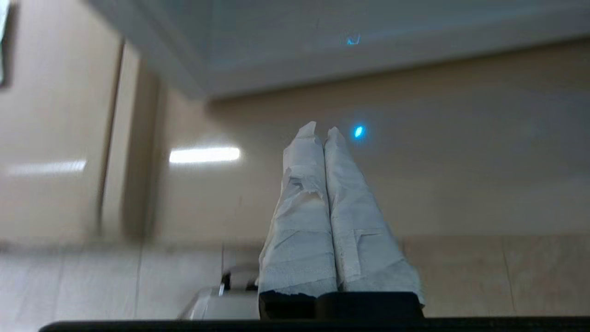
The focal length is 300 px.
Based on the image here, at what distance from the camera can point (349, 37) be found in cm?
18.6

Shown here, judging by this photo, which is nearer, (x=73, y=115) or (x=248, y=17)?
(x=248, y=17)

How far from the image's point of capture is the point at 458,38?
0.621 ft

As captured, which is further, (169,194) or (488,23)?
(169,194)

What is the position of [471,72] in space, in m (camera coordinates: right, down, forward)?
(0.131, -0.069, 0.220)

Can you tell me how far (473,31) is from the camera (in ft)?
0.603

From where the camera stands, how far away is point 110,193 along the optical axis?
213mm

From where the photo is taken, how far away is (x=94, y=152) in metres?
0.249

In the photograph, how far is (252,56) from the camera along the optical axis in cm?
19.2

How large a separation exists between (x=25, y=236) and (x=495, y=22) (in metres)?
0.372

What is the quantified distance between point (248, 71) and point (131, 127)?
0.325 ft

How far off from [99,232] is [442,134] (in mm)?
258

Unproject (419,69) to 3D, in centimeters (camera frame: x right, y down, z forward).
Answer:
(9.4, -7.3, 22.5)

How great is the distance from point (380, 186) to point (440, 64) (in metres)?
0.104

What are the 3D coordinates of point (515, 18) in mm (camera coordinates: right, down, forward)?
(132, -89, 178)

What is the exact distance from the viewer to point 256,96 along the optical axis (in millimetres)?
241

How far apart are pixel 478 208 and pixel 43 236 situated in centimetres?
32.8

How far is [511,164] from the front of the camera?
0.204 m

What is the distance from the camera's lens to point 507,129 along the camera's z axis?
20.8 centimetres

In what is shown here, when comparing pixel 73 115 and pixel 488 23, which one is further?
pixel 73 115

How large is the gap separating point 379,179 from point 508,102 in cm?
10.8
